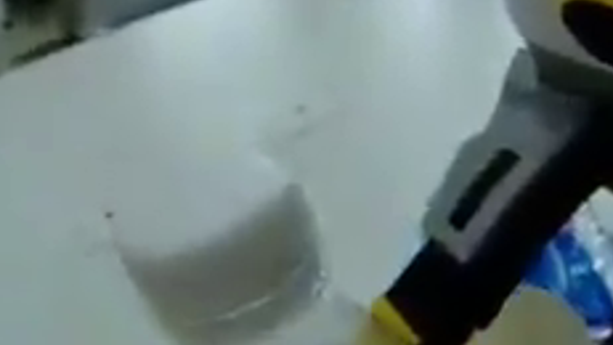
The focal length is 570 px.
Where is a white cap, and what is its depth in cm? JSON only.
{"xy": [218, 242], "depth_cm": 8.7}
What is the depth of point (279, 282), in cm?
9.0
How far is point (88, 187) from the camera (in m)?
0.49
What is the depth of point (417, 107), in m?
0.56
